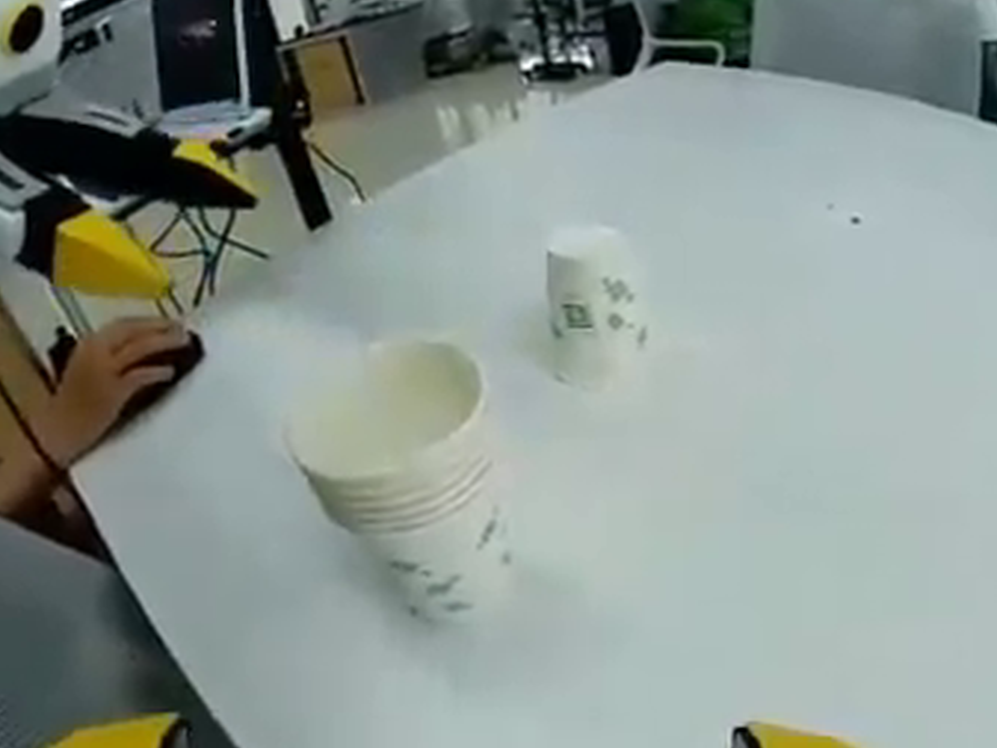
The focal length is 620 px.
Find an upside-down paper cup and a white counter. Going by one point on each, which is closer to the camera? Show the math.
Upside-down paper cup: pixel (593, 303), depth: about 33.4 cm
White counter: pixel (986, 409), depth: about 27.6 cm
Comparison: 27.6 < 33.4
Closer: white counter
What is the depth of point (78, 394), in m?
0.45
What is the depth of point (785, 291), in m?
0.40
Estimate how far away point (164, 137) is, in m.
0.25
